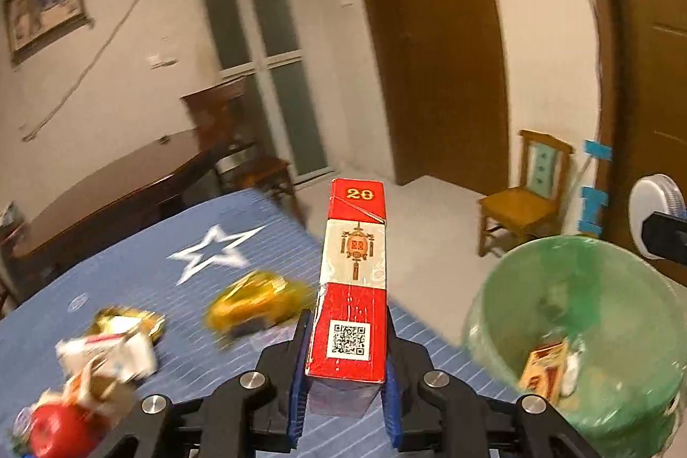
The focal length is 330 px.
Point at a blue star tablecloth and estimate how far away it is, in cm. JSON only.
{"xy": [217, 244], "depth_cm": 46.9}
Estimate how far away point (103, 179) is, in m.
1.208
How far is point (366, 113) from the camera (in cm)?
213.7
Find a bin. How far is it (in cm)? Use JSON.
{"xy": [605, 297], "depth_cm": 30.7}
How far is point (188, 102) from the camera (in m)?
1.701
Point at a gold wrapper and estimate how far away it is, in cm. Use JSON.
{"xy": [255, 300], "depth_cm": 30.1}
